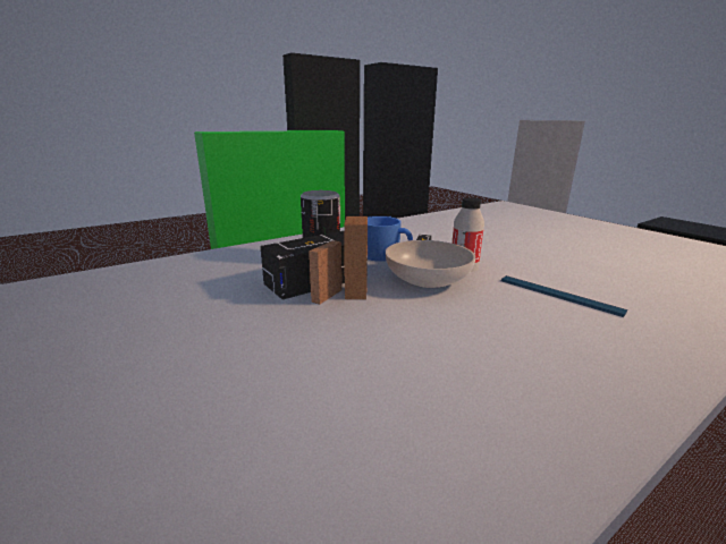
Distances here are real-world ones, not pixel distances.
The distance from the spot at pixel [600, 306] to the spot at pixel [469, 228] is 0.216 metres.
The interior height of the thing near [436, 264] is 0.044 metres.
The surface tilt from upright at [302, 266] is 0 deg.
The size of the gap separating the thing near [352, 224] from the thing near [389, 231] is 0.115 metres.
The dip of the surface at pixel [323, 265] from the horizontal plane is 90 deg.
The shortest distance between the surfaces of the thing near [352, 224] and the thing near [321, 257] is 0.006 metres.
